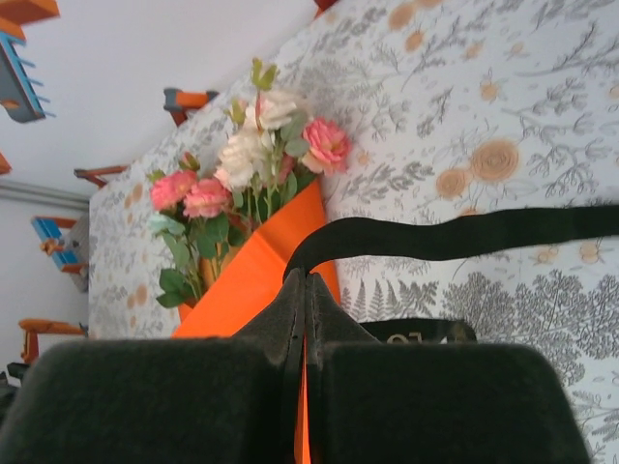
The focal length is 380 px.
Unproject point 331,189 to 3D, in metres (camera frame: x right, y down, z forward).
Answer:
(0.023, -0.048, 0.446)

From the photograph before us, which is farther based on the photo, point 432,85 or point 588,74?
point 432,85

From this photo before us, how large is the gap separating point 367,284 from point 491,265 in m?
0.125

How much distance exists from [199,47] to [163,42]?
0.048 meters

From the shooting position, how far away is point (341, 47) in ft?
1.520

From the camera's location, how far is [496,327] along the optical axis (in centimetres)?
31.7

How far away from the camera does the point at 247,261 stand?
0.421 meters

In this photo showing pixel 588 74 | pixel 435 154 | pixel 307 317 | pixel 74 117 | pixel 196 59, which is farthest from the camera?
pixel 74 117

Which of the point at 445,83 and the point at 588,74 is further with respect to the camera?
the point at 445,83

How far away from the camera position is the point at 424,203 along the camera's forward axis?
372 mm

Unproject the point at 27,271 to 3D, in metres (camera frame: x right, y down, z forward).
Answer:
(-0.614, 0.088, 0.814)

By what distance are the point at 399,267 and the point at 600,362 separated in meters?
0.172

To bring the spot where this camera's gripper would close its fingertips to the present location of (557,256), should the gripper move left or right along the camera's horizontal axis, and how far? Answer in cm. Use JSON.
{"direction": "right", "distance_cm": 19.5}

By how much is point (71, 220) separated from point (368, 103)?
814 mm

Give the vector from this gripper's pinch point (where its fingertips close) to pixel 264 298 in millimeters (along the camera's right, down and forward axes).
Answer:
(-51, 57, 278)

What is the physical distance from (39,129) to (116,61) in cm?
24.0

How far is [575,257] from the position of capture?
0.290 m

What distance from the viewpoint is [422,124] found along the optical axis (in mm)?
385

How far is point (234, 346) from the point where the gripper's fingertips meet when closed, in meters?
0.115

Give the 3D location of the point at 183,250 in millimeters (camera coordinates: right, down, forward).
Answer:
(-187, 30, 554)

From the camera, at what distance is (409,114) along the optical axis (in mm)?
395

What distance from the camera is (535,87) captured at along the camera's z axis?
0.322 meters

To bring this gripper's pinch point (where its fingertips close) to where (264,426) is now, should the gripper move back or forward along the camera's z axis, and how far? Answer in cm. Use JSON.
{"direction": "back", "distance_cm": 10.1}

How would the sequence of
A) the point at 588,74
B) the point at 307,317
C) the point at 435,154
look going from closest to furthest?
the point at 307,317
the point at 588,74
the point at 435,154

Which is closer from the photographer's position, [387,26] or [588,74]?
[588,74]

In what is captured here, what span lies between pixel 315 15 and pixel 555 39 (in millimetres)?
305

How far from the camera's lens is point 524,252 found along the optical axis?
1.023ft
